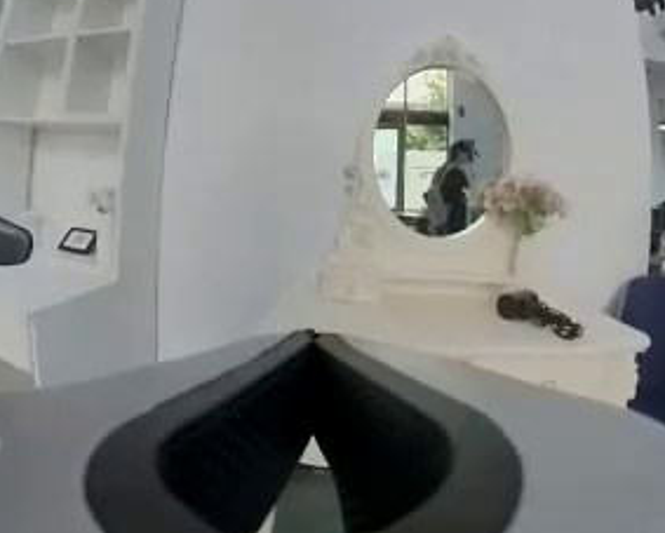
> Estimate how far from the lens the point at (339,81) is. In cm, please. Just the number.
107.2
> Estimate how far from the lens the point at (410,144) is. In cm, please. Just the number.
110.5
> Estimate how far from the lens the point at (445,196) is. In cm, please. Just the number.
114.5
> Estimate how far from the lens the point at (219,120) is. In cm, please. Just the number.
113.8
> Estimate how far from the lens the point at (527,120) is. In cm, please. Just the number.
104.3
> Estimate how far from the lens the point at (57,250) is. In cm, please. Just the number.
122.7
